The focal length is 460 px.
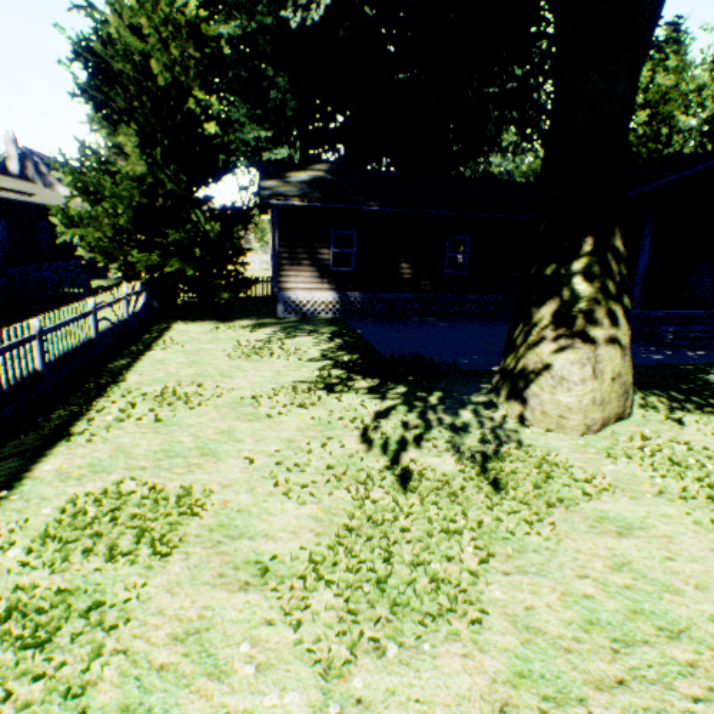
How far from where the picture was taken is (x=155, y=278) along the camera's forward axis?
16.7 meters

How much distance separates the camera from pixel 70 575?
4268 millimetres

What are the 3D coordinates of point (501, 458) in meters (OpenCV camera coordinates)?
(2.11, 1.47, 6.58)

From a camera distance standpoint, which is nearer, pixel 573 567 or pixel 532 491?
pixel 573 567

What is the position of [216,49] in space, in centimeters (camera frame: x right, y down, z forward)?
(-484, -1070, 1600)

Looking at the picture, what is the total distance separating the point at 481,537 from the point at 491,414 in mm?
3974

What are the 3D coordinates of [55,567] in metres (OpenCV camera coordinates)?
(-2.71, 1.89, 4.27)

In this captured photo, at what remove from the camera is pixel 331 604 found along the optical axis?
390 cm

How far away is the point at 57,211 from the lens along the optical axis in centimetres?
1493

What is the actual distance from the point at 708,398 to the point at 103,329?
14543 mm

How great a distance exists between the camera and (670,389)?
34.2 ft

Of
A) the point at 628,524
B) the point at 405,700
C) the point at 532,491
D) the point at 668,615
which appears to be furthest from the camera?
the point at 532,491

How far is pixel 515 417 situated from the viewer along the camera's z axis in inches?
324

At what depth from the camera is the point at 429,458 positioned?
6.70m

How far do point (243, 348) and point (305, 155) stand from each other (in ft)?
132

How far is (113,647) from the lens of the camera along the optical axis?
3543mm

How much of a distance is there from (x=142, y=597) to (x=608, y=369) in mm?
7700

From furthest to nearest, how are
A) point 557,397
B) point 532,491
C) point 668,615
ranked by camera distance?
point 557,397 > point 532,491 > point 668,615

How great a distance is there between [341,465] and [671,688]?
4133 millimetres

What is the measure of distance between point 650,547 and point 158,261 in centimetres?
1531

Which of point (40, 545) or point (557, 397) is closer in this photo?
point (40, 545)

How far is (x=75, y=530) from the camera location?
4.85 meters

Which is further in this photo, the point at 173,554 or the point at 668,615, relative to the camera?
the point at 173,554
